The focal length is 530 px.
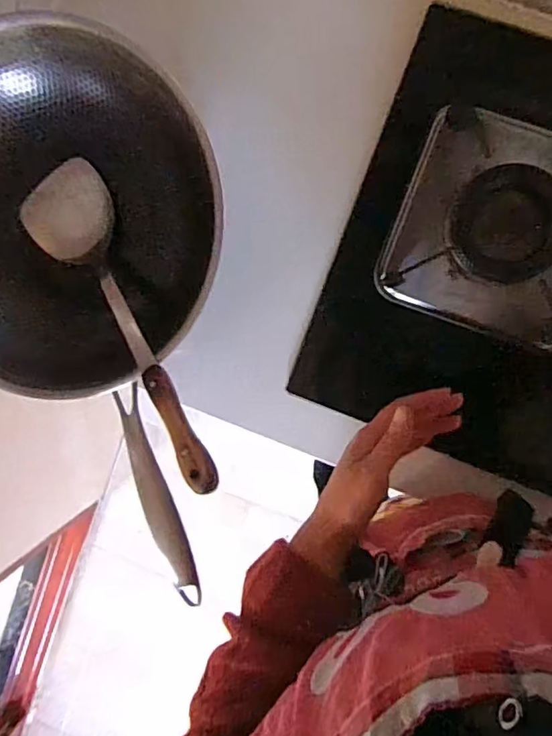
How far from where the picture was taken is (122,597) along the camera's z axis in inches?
62.48

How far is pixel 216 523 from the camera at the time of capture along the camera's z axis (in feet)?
5.42

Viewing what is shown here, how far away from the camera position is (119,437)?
1.51 metres

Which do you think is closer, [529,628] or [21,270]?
[529,628]

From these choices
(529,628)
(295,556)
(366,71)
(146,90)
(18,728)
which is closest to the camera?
(529,628)

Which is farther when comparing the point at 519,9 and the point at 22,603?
the point at 22,603

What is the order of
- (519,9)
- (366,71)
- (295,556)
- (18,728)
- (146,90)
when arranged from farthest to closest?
(18,728), (366,71), (519,9), (146,90), (295,556)

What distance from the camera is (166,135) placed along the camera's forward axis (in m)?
0.51

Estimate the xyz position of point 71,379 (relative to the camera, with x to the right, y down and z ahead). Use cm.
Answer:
(-22.3, 1.2, 58.1)

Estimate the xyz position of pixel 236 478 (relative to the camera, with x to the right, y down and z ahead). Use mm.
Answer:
(-125, 346, 1671)

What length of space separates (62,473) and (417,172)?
105.9 centimetres

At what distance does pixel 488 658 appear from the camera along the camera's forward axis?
0.798 ft

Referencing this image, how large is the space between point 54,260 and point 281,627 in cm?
43.3

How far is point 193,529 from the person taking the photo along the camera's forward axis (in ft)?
5.37

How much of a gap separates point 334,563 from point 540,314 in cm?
34.7

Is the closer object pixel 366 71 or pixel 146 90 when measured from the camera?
pixel 146 90

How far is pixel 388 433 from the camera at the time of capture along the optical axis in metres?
0.42

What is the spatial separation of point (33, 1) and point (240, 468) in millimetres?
1313

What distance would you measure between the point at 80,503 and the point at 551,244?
4.092 feet

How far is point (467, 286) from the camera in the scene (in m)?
0.58

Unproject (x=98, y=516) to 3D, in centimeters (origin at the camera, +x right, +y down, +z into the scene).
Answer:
(-50.2, 42.1, 151.1)

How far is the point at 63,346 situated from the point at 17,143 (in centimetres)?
21.0

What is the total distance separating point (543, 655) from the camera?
23.7 centimetres
